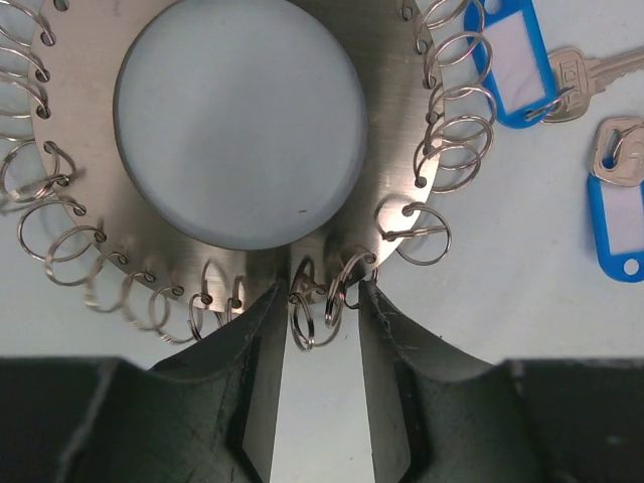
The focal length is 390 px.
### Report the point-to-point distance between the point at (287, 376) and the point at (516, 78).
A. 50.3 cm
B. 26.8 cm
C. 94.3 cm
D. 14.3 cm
D

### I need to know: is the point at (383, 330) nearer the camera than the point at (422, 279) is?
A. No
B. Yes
B

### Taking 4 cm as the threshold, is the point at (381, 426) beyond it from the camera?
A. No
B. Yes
B

